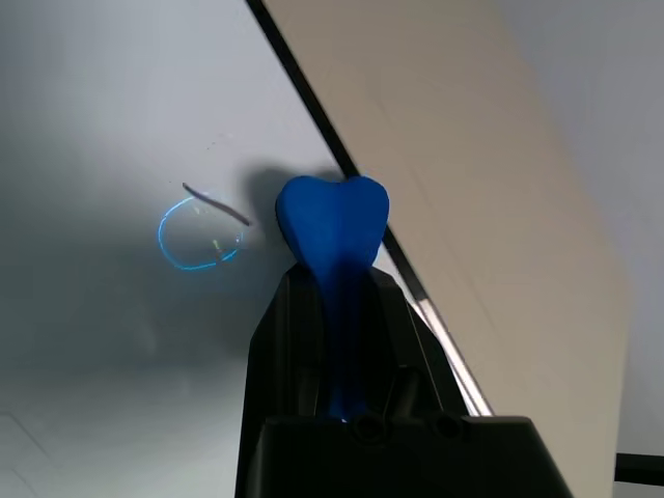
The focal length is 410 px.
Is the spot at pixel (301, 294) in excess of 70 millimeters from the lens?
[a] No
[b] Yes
[b] Yes
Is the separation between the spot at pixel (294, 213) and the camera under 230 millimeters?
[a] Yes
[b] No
[a] Yes
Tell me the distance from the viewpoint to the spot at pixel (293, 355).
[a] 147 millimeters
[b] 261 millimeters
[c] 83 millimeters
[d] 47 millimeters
[c] 83 millimeters
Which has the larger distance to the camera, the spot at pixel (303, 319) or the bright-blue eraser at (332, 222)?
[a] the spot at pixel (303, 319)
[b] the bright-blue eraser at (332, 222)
[b] the bright-blue eraser at (332, 222)
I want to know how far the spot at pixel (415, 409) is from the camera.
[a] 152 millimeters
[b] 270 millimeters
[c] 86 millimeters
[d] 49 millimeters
[c] 86 millimeters
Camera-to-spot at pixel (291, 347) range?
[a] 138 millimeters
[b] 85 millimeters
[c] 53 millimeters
[b] 85 millimeters
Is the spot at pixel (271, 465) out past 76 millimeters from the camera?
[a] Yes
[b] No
[b] No
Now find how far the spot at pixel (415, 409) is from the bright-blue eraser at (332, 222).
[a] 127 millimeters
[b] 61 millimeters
[b] 61 millimeters
